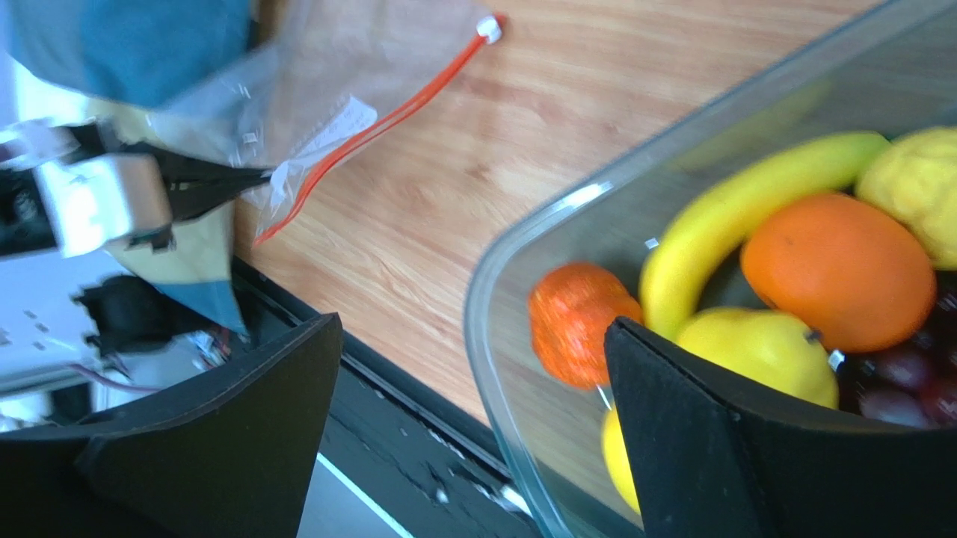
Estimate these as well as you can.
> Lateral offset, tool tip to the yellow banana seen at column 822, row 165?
right 6.9 inches
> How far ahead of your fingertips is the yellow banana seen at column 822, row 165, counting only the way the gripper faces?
4.3 inches
